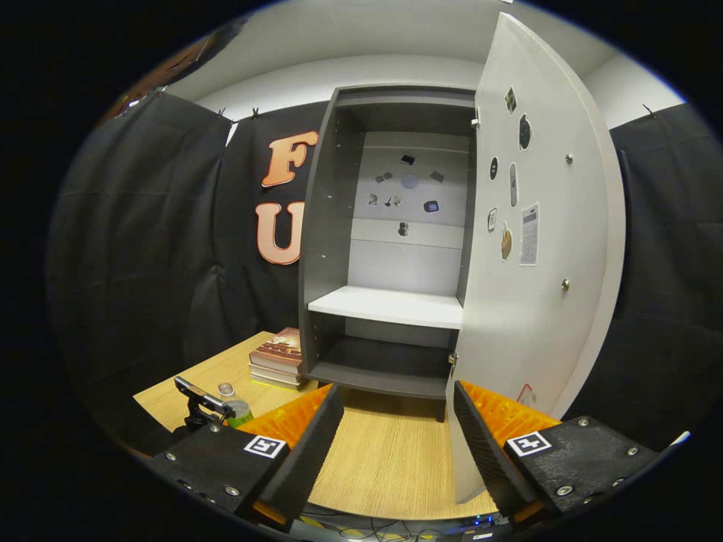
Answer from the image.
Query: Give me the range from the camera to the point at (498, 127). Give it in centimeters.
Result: Approximately 24.4 centimeters.
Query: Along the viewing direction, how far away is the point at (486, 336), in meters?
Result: Estimated at 0.260 meters.
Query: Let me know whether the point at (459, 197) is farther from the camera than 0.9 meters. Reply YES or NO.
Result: NO.
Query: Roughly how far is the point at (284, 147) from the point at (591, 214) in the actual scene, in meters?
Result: Around 1.186 meters, point to point.
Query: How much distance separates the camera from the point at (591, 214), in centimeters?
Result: I'd estimate 7.6 centimeters.
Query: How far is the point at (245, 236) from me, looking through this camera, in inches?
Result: Estimated at 41.8 inches.
